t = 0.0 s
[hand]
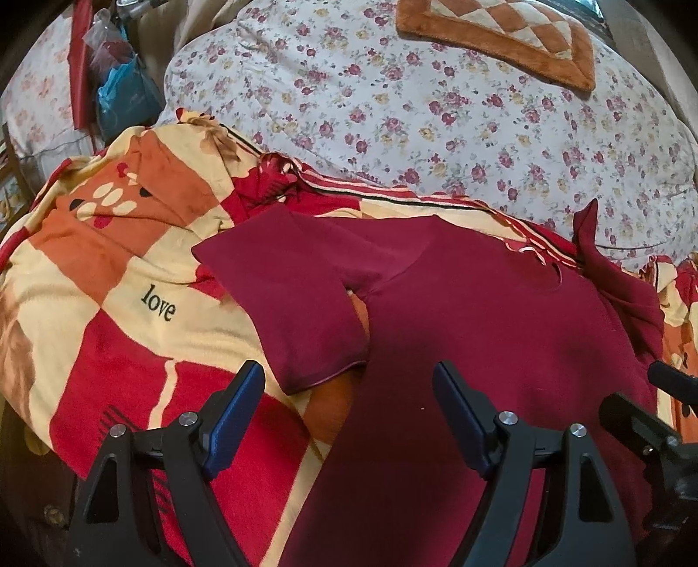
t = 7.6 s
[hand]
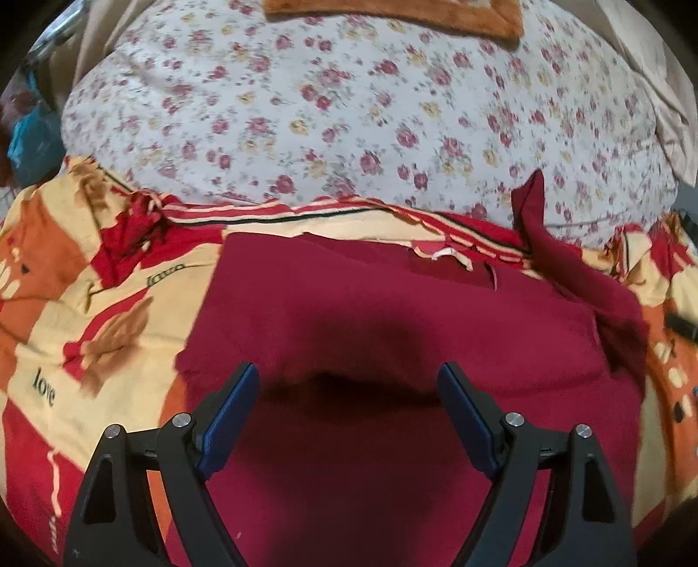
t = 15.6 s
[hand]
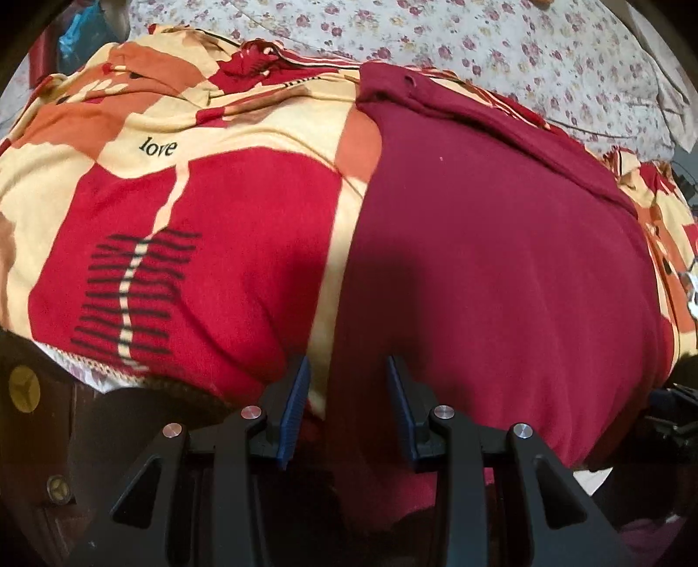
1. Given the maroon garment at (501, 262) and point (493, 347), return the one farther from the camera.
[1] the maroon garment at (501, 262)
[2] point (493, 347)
1
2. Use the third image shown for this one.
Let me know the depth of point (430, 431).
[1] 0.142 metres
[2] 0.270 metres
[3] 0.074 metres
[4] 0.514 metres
3
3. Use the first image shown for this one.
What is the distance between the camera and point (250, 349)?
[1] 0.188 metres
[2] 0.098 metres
1
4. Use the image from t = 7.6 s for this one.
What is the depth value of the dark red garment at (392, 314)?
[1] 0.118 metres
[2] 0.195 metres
2
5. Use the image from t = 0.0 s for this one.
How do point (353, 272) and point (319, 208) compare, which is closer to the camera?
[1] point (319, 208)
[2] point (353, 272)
2
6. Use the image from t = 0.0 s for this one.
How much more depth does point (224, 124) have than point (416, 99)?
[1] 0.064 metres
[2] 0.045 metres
1
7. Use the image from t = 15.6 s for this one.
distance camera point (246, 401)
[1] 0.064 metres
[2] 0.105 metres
2
